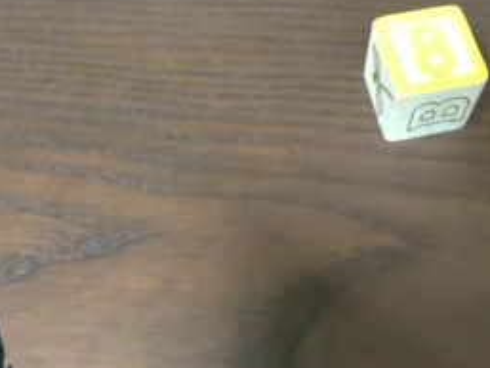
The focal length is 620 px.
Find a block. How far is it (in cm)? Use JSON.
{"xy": [424, 71], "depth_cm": 18.8}
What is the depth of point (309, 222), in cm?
19.6
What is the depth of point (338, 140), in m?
0.210
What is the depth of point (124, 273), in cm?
18.8
